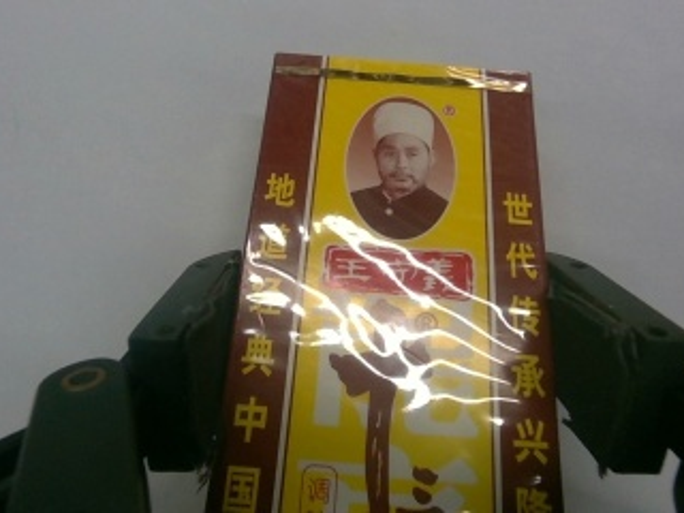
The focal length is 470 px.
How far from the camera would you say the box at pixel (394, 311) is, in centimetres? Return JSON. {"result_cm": 7.6}
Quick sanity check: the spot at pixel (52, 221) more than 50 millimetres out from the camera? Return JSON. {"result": true}
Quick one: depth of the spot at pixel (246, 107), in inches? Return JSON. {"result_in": 5.1}
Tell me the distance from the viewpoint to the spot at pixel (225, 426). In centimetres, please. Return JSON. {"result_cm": 6.9}
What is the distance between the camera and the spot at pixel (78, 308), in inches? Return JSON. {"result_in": 4.4}
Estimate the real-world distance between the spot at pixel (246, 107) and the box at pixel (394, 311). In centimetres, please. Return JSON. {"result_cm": 8.2}
